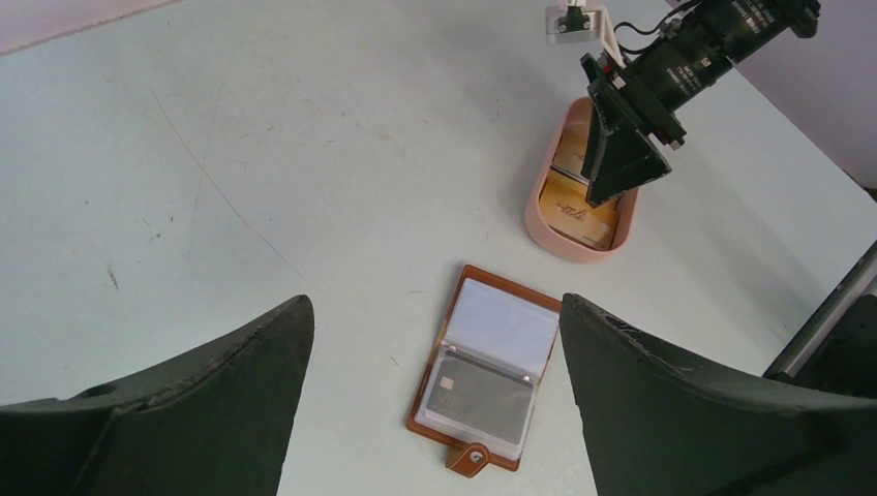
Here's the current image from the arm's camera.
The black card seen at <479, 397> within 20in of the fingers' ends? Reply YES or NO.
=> YES.
